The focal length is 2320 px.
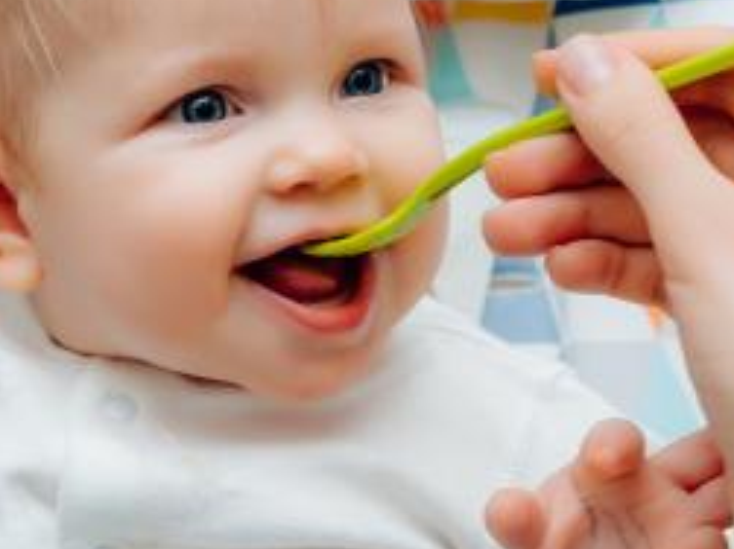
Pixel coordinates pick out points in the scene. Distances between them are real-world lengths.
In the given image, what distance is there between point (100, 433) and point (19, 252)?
88mm

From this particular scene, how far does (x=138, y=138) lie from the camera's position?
0.91 meters

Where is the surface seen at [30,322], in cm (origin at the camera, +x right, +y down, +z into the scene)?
(-15, 2, 100)

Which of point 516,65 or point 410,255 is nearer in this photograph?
point 410,255

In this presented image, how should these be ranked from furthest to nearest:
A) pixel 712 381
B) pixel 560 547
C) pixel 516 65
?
1. pixel 516 65
2. pixel 560 547
3. pixel 712 381

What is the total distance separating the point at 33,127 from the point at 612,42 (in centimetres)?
27

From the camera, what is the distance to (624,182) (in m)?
0.77

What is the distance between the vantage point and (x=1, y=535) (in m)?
0.94

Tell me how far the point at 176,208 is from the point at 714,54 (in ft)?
0.76

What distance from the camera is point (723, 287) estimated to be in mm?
709

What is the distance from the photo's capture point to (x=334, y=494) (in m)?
0.95

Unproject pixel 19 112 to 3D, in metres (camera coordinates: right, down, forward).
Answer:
(-0.14, -0.07, 0.94)

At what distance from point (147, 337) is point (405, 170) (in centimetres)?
12

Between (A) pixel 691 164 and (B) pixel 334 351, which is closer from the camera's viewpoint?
(A) pixel 691 164

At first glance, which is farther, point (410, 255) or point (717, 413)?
point (410, 255)

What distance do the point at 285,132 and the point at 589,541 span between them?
7.7 inches

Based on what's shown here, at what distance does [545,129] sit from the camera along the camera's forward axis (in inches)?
31.7

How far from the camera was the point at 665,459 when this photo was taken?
0.86m

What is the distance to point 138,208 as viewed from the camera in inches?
35.6

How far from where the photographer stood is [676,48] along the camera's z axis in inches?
31.8

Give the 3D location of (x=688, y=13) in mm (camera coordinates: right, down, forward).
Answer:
(150, -122, 1089)

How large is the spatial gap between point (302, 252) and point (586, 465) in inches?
5.8

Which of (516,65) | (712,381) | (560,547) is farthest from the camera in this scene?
(516,65)
